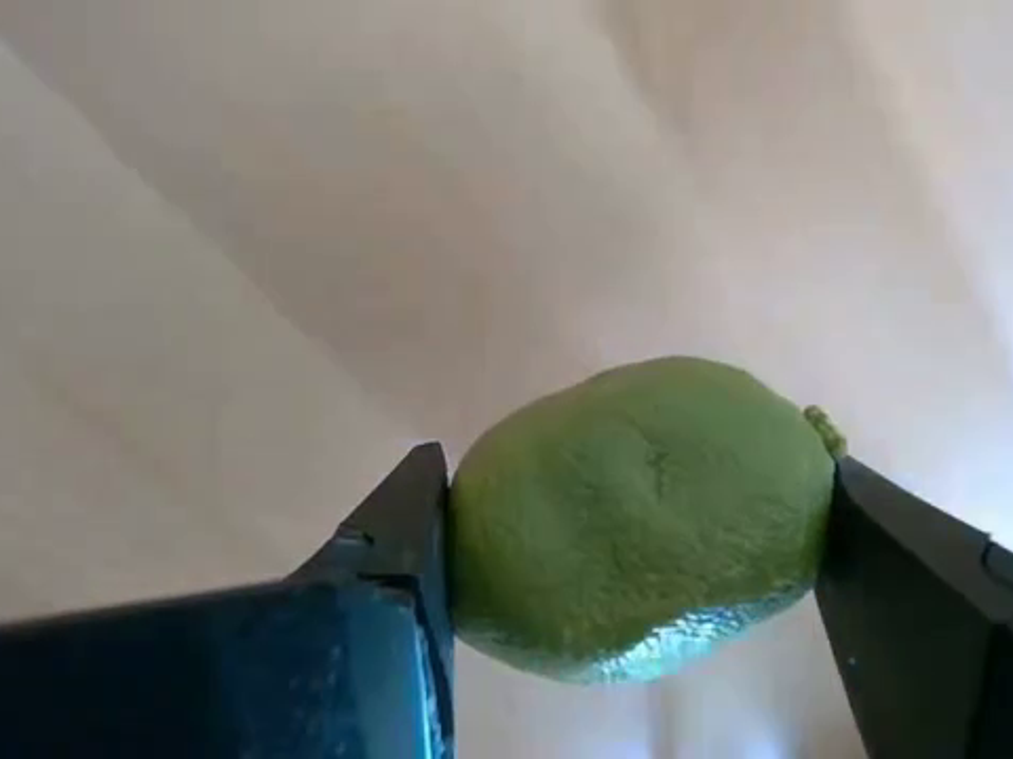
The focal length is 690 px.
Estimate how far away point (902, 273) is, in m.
0.20
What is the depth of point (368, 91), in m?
0.15
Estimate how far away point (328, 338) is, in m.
0.17
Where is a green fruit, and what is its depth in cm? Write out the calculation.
Location: (638, 515)
Endpoints: (645, 363), (645, 679)
Size in pixels = 679 - 363 = 316 px
Physical size ≈ 4.2 cm
Depth = focal length · physical size / size in pixels = 690 · 4.2 / 316 = 9.2 cm
